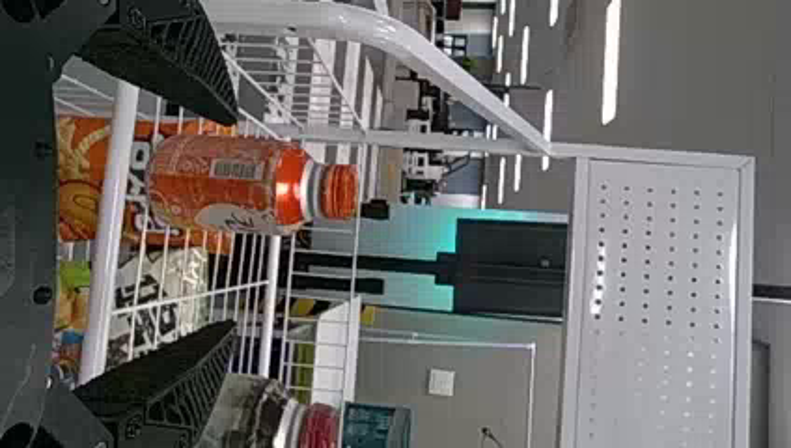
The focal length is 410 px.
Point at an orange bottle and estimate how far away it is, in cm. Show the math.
Pixel: (228, 185)
Edges: (147, 179), (356, 186)
Apparent size = √((356 − 147)² + (186 − 179)²) = 209 px
Physical size ≈ 13.1 cm
Distance from the camera = focal length × physical size / apparent size = 410 × 13.1 / 209 = 25.7 cm
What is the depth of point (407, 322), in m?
2.117
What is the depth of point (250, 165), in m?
0.248
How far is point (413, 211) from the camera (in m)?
2.247
